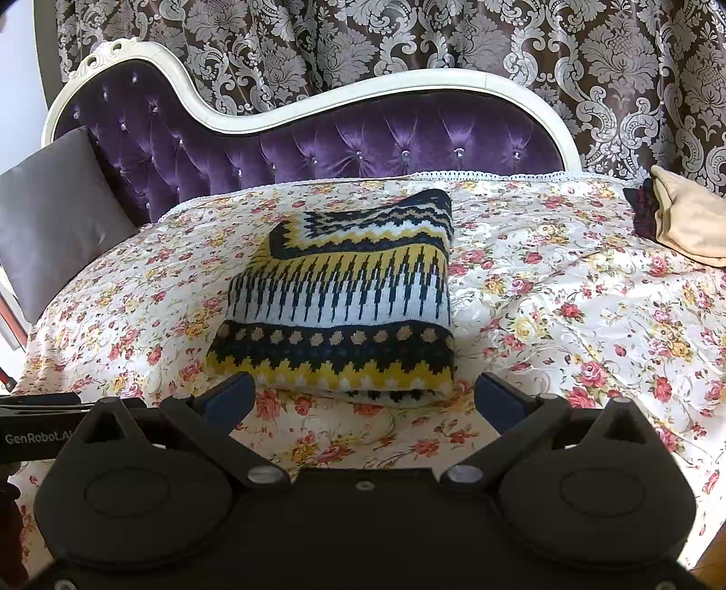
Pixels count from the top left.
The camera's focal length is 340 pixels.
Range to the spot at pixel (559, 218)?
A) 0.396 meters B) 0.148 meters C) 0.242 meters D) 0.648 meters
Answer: A
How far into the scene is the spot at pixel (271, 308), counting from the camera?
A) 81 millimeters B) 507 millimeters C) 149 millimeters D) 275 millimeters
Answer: D
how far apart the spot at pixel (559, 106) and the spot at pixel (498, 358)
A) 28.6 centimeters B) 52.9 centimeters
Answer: B
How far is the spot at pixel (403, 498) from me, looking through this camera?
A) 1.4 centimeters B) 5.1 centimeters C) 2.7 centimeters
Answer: B
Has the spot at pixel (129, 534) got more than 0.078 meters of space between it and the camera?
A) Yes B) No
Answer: B
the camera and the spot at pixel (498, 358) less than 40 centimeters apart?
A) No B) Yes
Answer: B
